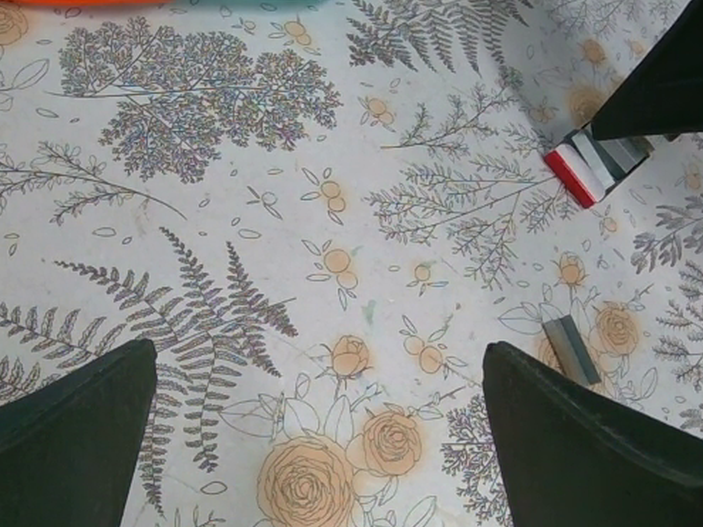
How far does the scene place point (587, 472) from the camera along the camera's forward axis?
0.303ft

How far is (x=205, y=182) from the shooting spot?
267mm

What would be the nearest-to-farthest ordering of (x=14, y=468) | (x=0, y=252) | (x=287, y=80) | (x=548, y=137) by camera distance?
(x=14, y=468) < (x=0, y=252) < (x=287, y=80) < (x=548, y=137)

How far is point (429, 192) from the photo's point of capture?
12.27 inches

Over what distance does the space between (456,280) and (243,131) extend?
0.404ft

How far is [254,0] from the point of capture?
31.8 centimetres

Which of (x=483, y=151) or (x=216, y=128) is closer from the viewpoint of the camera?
(x=216, y=128)

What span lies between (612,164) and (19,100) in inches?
11.96

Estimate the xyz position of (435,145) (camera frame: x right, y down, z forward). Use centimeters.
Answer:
(4.4, -6.2, 32.6)

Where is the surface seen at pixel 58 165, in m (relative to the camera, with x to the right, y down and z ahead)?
(-0.120, -0.040, 0.245)

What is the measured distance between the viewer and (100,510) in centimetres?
11.2

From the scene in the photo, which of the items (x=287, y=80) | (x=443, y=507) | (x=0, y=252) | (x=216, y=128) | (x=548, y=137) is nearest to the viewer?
(x=0, y=252)

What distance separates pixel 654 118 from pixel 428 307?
14.6 centimetres

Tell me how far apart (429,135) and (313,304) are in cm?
12.1

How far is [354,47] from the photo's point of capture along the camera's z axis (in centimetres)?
33.2

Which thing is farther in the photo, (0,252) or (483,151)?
(483,151)

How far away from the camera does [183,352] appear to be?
0.23 m

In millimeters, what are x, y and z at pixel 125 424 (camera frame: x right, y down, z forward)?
(-48, 34, 127)

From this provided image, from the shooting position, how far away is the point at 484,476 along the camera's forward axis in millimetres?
262

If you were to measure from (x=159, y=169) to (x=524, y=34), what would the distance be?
0.833 ft

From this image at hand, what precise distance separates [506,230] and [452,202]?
0.03m

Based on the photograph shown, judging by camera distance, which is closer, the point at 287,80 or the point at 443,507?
the point at 443,507

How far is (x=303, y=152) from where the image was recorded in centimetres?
29.2
